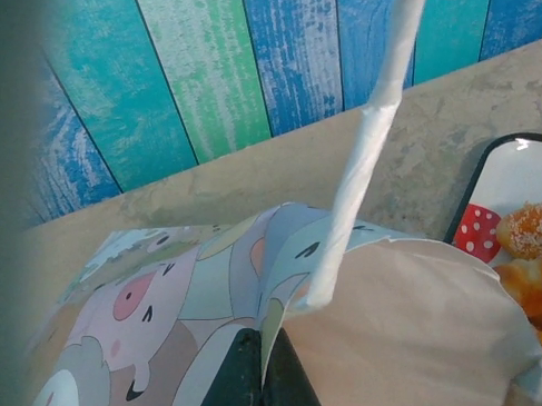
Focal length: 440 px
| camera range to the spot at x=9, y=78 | 384 mm |
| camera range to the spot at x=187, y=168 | 514 mm |
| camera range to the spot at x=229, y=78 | 459 mm |
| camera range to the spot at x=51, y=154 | 445 mm |
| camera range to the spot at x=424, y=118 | 486 mm |
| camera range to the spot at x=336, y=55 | 483 mm |
